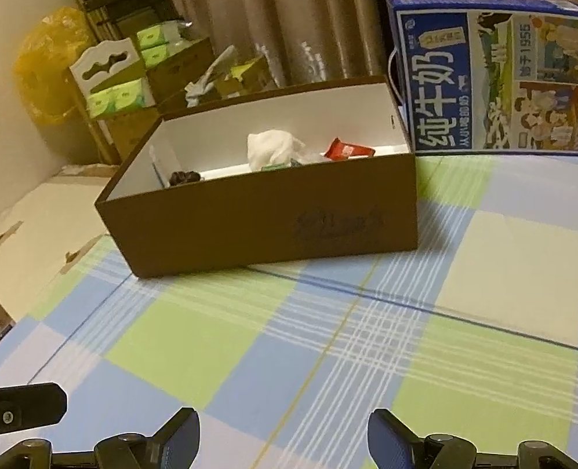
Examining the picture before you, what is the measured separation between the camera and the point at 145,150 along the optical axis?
0.575 m

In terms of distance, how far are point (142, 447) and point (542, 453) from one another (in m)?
0.089

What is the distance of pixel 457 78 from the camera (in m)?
0.515

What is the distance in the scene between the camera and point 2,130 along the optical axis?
147.8cm

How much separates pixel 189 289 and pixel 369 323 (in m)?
0.207

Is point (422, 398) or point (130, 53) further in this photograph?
point (130, 53)

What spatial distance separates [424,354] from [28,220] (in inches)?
61.34

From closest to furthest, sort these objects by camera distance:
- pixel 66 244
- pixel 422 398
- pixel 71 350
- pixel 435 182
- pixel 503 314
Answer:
pixel 422 398 < pixel 503 314 < pixel 71 350 < pixel 435 182 < pixel 66 244

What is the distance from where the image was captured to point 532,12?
431mm

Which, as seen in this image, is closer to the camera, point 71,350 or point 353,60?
point 71,350

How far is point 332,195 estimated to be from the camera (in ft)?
1.361

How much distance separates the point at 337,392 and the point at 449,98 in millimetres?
411

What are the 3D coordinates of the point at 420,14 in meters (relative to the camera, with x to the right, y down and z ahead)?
(0.159, -0.279, 0.471)

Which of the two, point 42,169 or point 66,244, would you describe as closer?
point 66,244

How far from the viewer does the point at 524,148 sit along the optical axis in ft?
1.821

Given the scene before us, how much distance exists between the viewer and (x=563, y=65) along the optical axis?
1.513 ft

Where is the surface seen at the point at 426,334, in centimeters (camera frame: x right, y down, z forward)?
(12.2, 8.6, 36.3)

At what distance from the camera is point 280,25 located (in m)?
1.701

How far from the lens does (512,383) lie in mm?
304

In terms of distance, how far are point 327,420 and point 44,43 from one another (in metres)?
1.708

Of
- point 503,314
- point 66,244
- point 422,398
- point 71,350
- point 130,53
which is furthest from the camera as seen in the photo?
point 130,53

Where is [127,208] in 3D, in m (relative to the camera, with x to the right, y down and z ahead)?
(-0.170, -0.032, 0.441)

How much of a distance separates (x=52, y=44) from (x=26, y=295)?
0.998 meters
